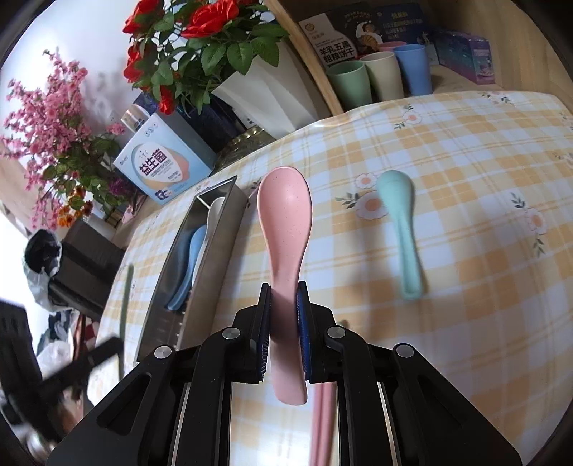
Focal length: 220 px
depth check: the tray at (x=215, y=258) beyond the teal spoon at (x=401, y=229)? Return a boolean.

True

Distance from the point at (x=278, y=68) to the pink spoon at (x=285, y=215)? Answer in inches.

11.2 inches

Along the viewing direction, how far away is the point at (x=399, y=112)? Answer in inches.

It's about 10.3 inches away.

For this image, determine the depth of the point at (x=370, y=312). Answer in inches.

6.1 inches, roughly.

